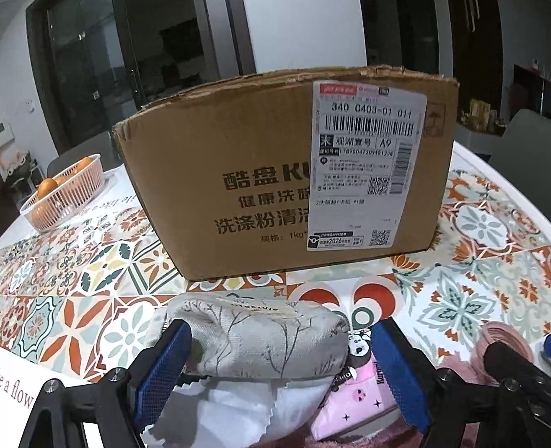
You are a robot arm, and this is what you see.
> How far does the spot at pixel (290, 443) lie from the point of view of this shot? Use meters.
Approximately 0.088 meters.
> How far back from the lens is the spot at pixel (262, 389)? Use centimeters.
Approximately 9.8 centimeters.
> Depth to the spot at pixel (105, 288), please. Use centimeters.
Approximately 23.4 centimeters.
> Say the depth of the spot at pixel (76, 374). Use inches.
Approximately 5.9 inches.
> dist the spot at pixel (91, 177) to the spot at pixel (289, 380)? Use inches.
Approximately 23.0 inches.
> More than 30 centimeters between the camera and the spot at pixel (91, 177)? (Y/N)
Y.
